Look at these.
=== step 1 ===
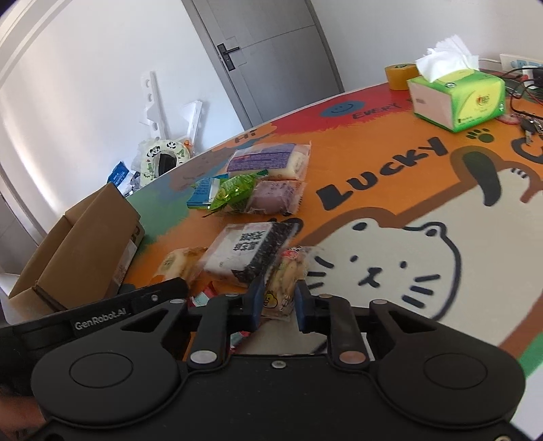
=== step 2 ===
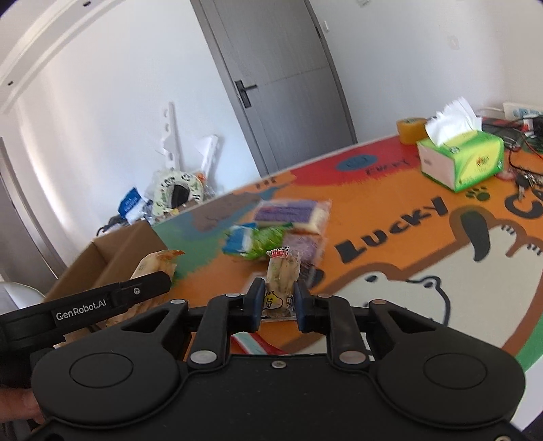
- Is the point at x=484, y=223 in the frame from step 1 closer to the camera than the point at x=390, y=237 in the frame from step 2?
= yes
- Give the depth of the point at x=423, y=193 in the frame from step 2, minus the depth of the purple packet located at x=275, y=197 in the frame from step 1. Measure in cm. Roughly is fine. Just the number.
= 9
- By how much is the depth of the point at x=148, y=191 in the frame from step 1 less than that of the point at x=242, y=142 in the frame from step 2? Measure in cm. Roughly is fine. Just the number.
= 137
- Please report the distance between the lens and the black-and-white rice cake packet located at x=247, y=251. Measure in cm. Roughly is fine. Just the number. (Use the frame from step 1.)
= 17
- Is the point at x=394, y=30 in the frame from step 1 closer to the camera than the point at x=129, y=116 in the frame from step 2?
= yes
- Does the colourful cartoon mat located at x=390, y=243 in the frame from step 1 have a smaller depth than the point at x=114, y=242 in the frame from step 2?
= yes
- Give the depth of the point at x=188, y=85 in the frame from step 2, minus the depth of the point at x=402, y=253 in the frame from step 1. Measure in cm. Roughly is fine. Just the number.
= 148
